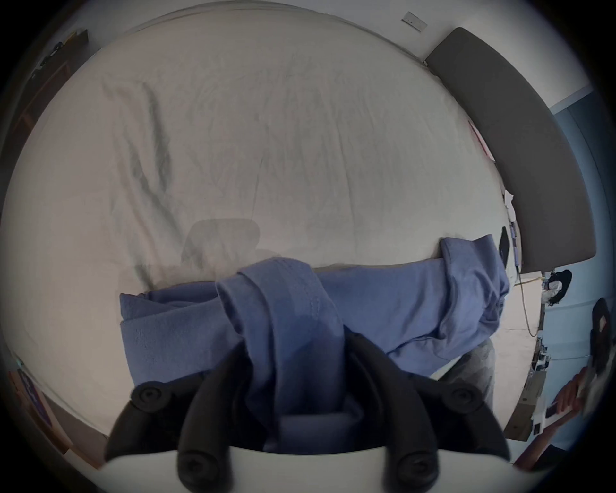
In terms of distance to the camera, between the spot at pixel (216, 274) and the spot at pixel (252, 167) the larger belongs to the spot at pixel (252, 167).
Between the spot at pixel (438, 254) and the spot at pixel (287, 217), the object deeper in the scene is the spot at pixel (438, 254).
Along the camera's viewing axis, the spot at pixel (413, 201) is 192 millimeters out.
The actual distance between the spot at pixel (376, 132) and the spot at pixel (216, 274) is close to 241 millimeters.
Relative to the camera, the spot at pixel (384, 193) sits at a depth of 177 millimeters.
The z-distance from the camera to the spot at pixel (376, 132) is 196 millimeters.
